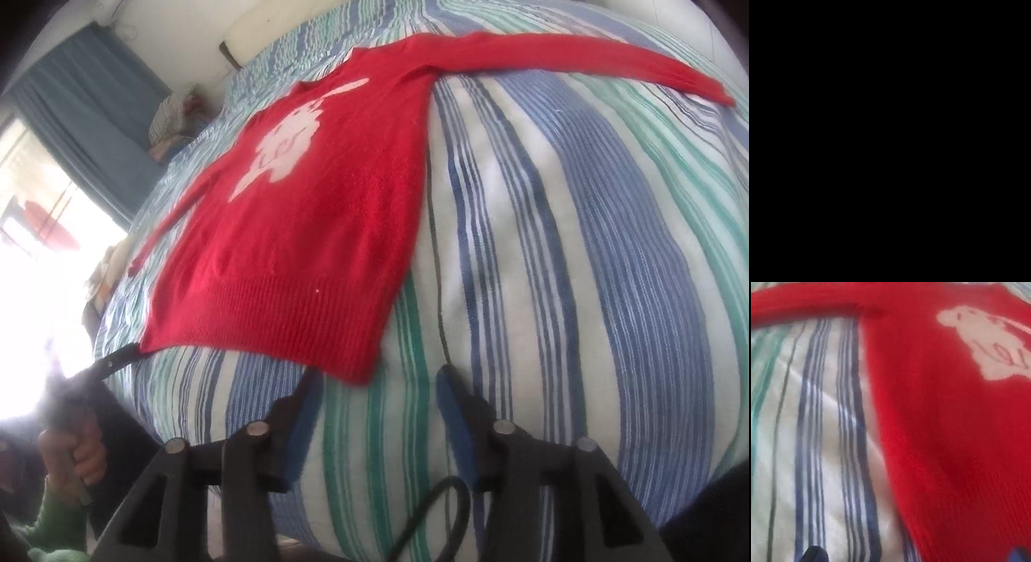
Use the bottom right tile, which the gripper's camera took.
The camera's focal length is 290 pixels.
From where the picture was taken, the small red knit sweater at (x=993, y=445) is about 20.0 cm away.
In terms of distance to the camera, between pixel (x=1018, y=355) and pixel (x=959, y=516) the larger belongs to pixel (x=1018, y=355).
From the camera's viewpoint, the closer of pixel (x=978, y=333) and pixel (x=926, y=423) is pixel (x=926, y=423).
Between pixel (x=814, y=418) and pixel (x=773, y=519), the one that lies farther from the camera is pixel (x=814, y=418).
